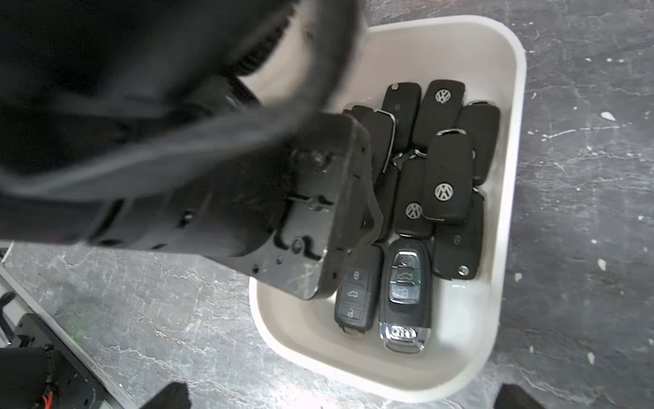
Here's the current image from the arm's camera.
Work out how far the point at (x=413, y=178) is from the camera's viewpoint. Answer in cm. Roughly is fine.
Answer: 26 cm
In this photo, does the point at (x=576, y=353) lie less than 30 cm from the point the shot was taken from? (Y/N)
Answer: Y
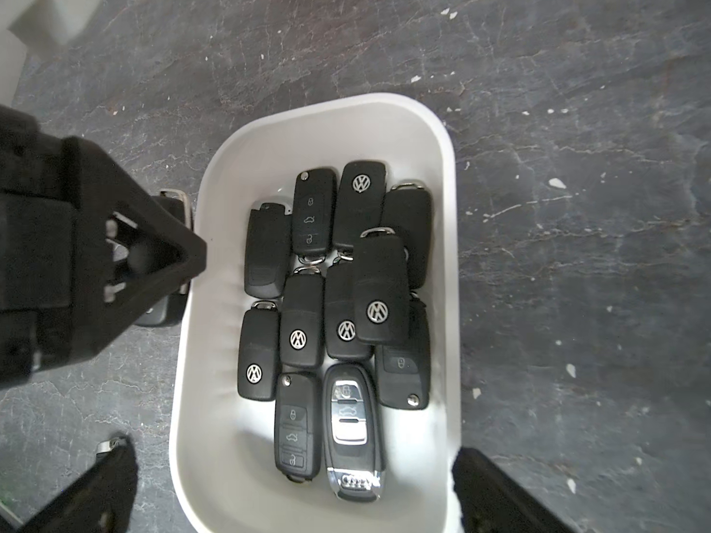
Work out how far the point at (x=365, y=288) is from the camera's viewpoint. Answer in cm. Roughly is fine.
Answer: 21 cm
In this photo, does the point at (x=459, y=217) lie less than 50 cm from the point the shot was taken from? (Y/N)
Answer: Y
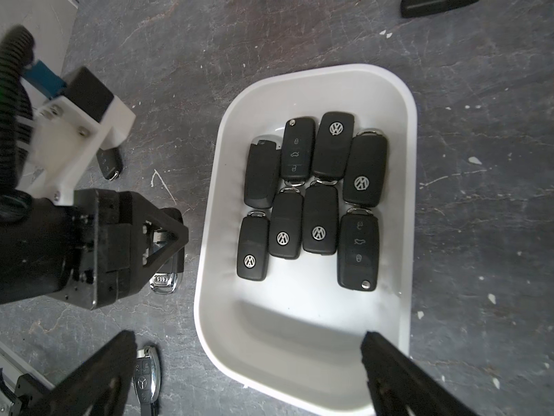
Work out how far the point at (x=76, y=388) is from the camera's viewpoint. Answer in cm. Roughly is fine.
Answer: 6 cm
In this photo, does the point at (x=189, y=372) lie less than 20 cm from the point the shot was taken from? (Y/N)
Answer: N
